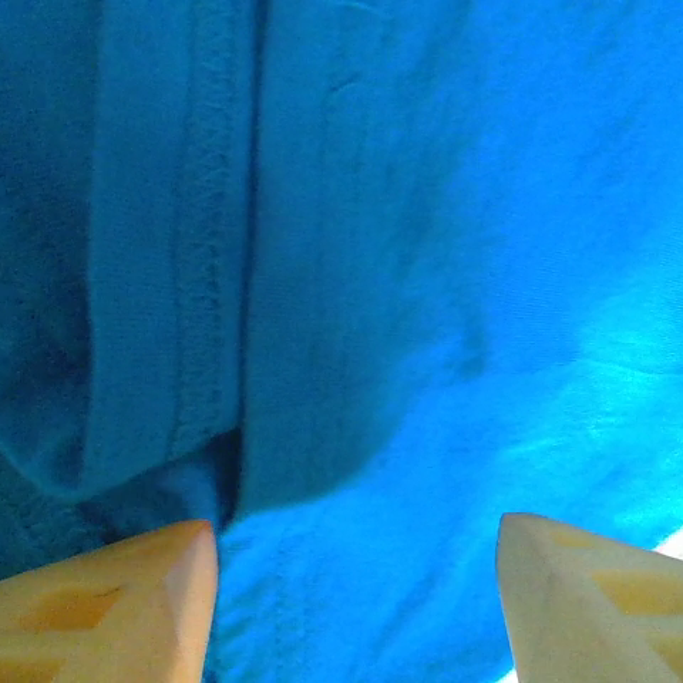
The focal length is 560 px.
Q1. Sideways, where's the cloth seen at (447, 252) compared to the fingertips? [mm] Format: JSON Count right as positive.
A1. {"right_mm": 17}

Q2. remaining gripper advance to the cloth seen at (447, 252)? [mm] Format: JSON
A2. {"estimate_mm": 32}

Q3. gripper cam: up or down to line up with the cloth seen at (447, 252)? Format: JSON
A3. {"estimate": "up"}

